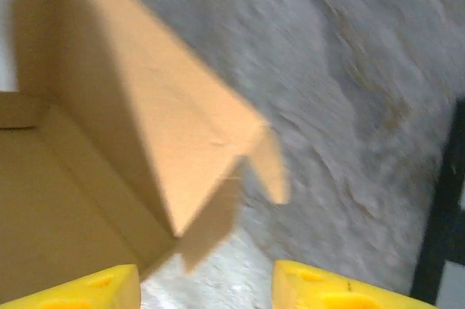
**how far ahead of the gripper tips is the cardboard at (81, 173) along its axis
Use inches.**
Roughly 8.3 inches.

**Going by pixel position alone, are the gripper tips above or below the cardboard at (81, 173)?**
The gripper tips appear below the cardboard at (81, 173) in the image.

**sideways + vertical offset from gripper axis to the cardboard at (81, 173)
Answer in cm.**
The gripper should go 11.5 centimetres left and 8.3 centimetres down.

